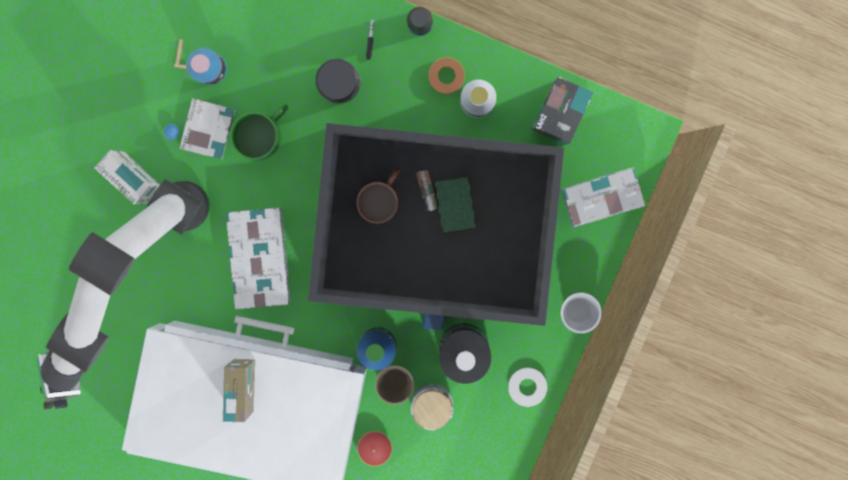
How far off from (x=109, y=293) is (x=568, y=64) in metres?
1.657

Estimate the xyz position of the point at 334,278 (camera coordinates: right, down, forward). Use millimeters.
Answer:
(-158, 68, 4072)

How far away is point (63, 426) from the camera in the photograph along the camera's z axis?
4085 mm

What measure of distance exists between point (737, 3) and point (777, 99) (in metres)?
0.217

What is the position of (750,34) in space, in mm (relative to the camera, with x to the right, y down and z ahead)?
(680, -428, 4803)

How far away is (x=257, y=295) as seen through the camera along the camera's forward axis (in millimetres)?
4011

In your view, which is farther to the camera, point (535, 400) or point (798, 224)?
point (798, 224)

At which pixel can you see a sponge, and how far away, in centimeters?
(455,204), 403.4 centimeters

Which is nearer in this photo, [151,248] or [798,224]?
[151,248]

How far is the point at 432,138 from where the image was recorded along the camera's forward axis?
3.847 m

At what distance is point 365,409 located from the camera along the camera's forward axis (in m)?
4.080

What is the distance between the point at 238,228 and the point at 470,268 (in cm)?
41.5

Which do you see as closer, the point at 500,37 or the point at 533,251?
the point at 533,251

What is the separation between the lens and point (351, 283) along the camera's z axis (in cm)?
407.2

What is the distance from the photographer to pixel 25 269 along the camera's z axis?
160.60 inches

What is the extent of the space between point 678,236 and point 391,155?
0.542 m

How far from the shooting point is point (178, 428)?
12.841 feet

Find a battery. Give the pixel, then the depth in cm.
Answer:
[426,190], 404.6 cm

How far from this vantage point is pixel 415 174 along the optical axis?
4066mm
